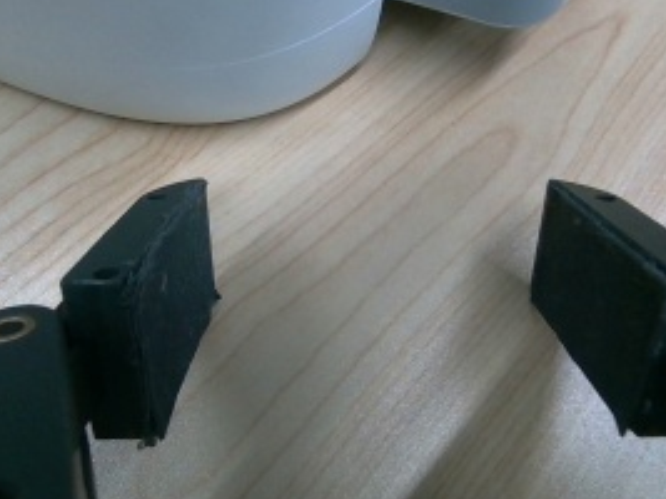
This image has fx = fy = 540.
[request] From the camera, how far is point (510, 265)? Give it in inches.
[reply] 4.3 in
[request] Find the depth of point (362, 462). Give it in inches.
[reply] 3.7 in
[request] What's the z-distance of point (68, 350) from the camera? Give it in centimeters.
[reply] 6.8 cm
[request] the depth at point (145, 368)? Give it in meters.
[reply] 0.071 m
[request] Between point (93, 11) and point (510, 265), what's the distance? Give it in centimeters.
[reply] 9.1 cm
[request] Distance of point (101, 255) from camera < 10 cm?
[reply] yep
